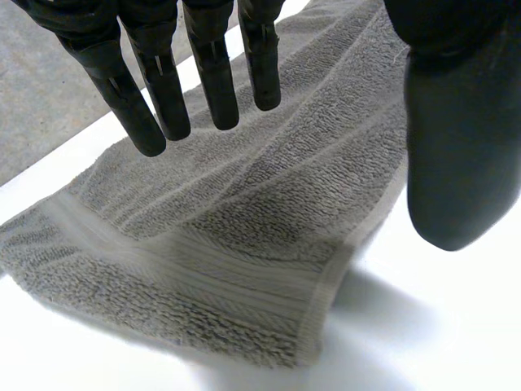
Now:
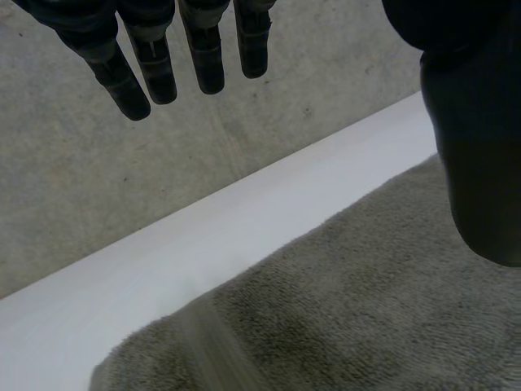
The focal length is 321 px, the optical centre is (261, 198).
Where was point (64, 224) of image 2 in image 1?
out of view
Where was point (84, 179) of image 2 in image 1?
out of view
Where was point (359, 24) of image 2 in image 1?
out of view
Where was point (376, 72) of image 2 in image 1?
out of view
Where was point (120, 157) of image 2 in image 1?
out of view
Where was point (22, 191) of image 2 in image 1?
out of view
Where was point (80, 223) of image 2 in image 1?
out of view
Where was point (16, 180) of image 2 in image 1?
out of view
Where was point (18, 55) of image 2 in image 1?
out of view
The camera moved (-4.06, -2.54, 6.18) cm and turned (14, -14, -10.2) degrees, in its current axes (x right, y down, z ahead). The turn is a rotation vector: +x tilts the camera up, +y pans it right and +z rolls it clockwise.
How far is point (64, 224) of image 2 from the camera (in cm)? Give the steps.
Match in image 1: out of view, so can't triangulate
Estimated depth ≈ 57.0 cm
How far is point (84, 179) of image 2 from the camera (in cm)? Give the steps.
Match in image 1: out of view, so can't triangulate
Estimated depth ≈ 57.2 cm
